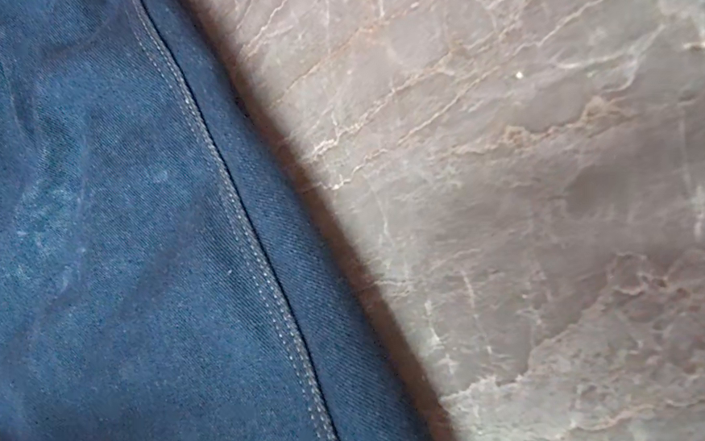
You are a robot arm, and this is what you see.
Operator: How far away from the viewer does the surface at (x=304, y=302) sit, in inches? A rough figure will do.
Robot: The depth is 8 in.
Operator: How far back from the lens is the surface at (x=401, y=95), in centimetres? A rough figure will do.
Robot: 20 cm, roughly.
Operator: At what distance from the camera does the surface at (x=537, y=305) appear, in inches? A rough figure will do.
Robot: I'd say 6 in.
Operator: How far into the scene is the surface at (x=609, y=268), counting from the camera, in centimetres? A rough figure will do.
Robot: That's 15 cm.
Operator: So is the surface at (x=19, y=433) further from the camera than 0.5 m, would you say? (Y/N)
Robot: N
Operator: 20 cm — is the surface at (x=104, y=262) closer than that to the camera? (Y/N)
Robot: N
